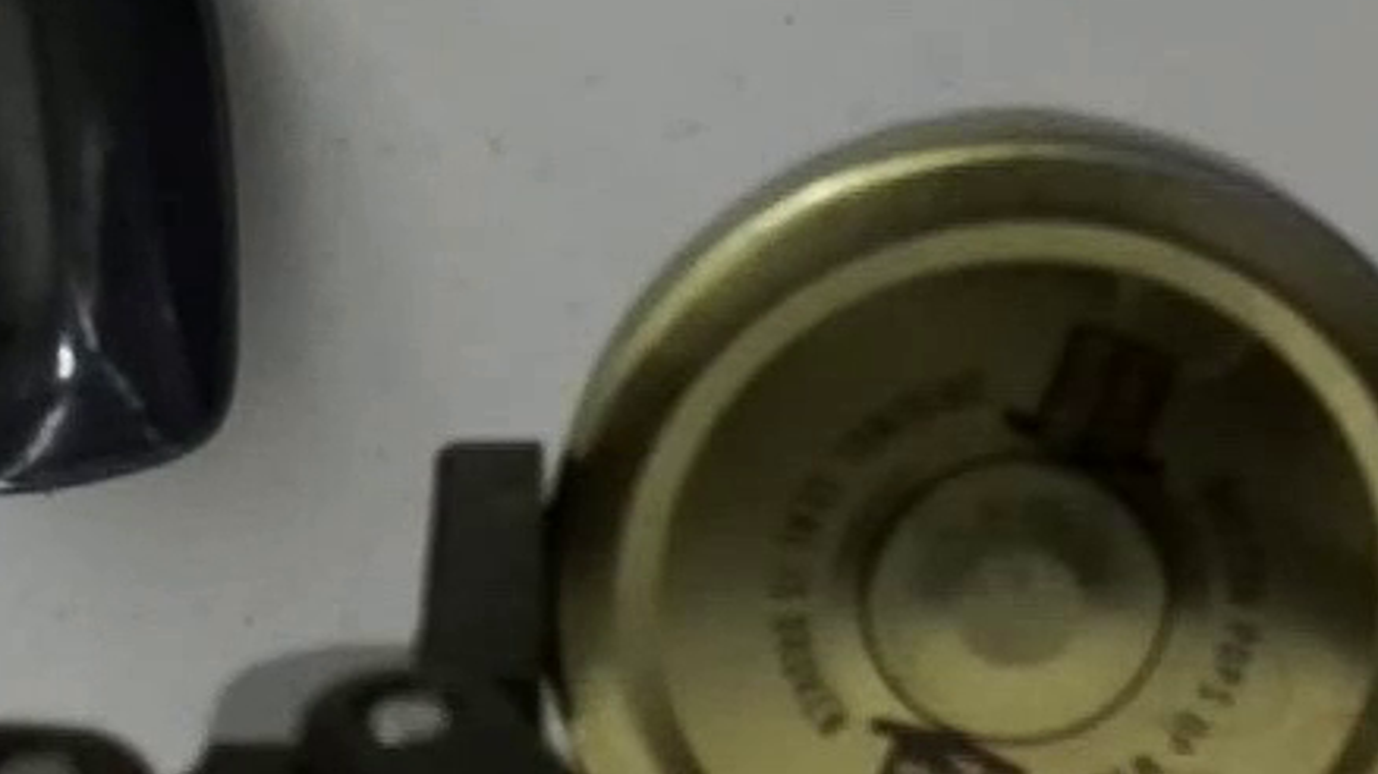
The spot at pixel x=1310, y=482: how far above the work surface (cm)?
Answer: roughly 12.9 cm
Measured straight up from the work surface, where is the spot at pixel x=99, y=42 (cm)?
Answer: roughly 1.9 cm
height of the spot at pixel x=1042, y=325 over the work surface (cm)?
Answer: roughly 12.9 cm
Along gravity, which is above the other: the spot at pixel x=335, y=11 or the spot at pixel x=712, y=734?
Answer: the spot at pixel x=712, y=734
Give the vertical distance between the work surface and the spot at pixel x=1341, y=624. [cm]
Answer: roughly 12.9 cm
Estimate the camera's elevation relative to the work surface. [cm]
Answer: roughly 27.9 cm
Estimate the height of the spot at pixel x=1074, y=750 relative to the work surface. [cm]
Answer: roughly 13.1 cm
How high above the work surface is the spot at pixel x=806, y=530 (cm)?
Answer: roughly 13.1 cm
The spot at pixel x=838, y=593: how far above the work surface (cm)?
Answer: roughly 13.1 cm
